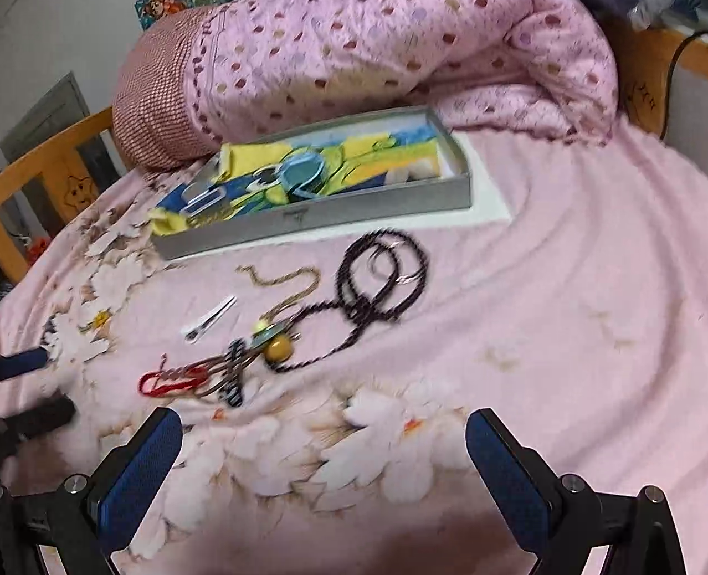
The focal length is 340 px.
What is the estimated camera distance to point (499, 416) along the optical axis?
0.152 meters

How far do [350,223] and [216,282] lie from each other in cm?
13.9

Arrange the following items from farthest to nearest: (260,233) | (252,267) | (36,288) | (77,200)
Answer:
(77,200) → (36,288) → (260,233) → (252,267)

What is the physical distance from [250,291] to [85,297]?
9.99 inches

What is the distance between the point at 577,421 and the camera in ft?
0.443

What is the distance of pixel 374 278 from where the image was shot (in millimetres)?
258

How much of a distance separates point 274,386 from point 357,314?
7.4cm

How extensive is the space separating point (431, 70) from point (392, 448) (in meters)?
0.487

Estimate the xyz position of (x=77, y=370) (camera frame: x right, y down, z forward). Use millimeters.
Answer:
(-256, 73, 233)

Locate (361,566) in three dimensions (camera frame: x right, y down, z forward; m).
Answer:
(0.006, 0.120, 0.111)

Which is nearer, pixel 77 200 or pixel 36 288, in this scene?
pixel 36 288

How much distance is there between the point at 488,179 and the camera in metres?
0.339

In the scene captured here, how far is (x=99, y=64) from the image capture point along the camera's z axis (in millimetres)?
940

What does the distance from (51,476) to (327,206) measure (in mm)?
337

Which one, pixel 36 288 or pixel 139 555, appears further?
pixel 36 288

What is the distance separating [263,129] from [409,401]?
535mm

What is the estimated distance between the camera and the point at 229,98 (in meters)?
0.474

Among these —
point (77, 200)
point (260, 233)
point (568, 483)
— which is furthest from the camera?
point (77, 200)

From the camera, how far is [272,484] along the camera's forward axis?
14.9cm

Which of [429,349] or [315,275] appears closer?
[429,349]

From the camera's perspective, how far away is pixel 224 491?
0.148m

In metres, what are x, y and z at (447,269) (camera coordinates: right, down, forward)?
(0.070, -0.014, 0.248)

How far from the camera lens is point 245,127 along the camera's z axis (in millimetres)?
527
